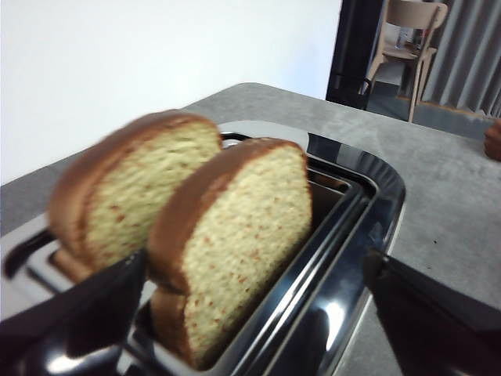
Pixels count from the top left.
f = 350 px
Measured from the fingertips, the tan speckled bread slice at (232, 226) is 20 mm away.
